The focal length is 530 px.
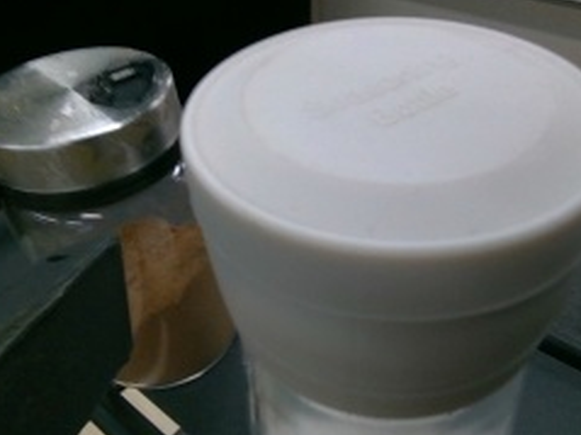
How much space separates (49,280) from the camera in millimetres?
78

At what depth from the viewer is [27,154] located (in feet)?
0.512

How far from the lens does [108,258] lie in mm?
86

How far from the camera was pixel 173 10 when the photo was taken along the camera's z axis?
1.243 metres

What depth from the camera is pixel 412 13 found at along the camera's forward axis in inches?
57.79

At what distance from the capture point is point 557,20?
1.243 metres

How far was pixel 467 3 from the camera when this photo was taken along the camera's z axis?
1354mm
